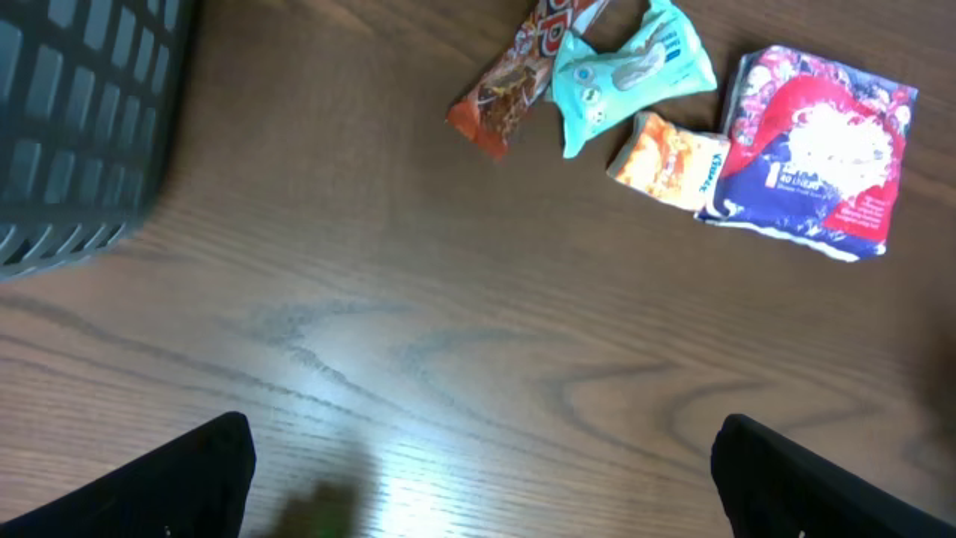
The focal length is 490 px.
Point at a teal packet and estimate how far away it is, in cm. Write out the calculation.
Position in the image: (605, 84)
Edge pixels: (556, 101), (695, 34)
Apparent size = √((695 - 556)² + (101 - 34)²) = 154 px
True size ≈ 11.0 cm
Distance = focal length · true size / apparent size = 490 · 11.0 / 154 = 35.0 cm
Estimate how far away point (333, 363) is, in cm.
34.3
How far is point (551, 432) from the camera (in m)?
0.370
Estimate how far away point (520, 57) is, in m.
0.335
